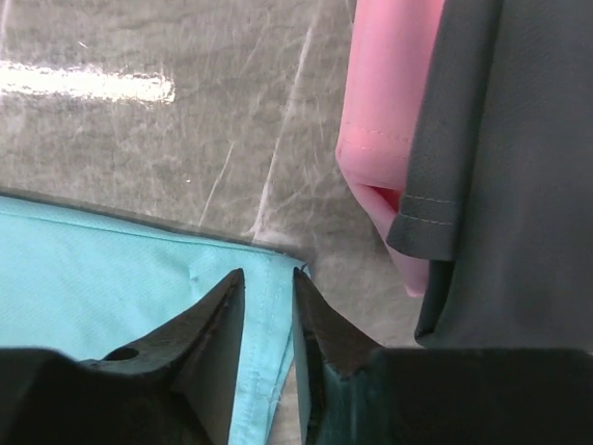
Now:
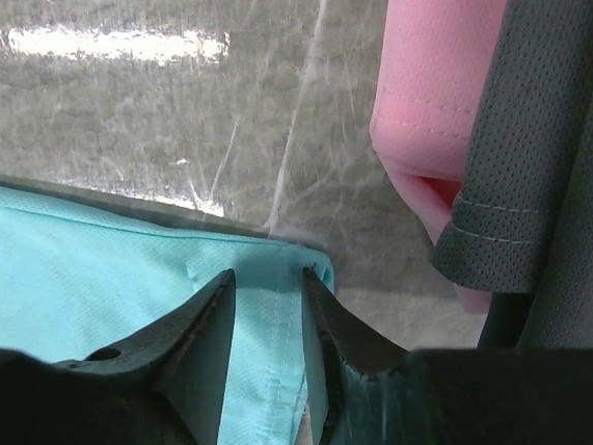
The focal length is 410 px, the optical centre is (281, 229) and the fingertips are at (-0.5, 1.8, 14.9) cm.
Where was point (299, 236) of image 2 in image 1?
[279, 239]
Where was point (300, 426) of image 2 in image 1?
[274, 415]
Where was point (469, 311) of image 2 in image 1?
[412, 291]
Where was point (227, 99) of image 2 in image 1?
[225, 128]
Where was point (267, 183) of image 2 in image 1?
[254, 195]
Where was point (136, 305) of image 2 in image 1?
[135, 307]
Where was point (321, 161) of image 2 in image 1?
[297, 178]
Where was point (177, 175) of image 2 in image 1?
[179, 188]
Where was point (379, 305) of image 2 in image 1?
[342, 296]
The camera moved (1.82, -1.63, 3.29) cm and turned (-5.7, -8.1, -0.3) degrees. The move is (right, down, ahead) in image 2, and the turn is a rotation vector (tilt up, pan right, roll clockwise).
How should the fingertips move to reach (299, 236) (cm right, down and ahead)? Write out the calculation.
Same point in image 1: (279, 239)
Lens distortion: small
Without the rotation = (279, 239) rotated by (5.7, 8.1, 0.3) degrees = (337, 198)
Disparity in x = 337 - 299 = 38 px
Pixels from centre = 337 - 281 = 56 px
Depth = (focal length * move right - pixels from centre * move ahead) / disparity = (410 * 1.82 - 56 * 3.29) / 38 = (746.2 - 184.24) / 38 = 561.96 / 38 = 14.8 cm
Right of the camera = (x - centre x) * depth / focal length = (299 - 281) * 14.8 / 410 = 0.6 cm
Down from the camera = (y - centre y) * depth / focal length = (236 - 229) * 14.8 / 410 = 0.3 cm
From the fingertips = (right, down, depth) - fingertips = (0.6, 0.3, 14.8) - (-0.5, 1.8, 14.9) = (1.1, -1.5, -0.1) cm
Between the fingers? maybe
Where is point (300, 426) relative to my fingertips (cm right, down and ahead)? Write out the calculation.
Same point in image 1: (274, 415)
Lens distortion: small
Without the rotation = (274, 415) rotated by (5.7, 8.1, 0.3) degrees = (331, 369)
Disparity in y = 369 - 426 = -57 px
Pixels from centre = 369 - 229 = 140 px
Depth = (focal length * move down - pixels from centre * move ahead) / disparity = (410 * (-1.63) - 140 * 3.29) / (-57) = (-668.3 - 460.6) / (-57) = -1128.9 / (-57) = 19.8 cm
Right of the camera = (x - centre x) * depth / focal length = (300 - 281) * 19.8 / 410 = 0.9 cm
Down from the camera = (y - centre y) * depth / focal length = (426 - 229) * 19.8 / 410 = 9.5 cm
From the fingertips = (right, down, depth) - fingertips = (0.9, 9.5, 19.8) - (-0.5, 1.8, 14.9) = (1.4, 7.7, 4.9) cm
Between the fingers? no
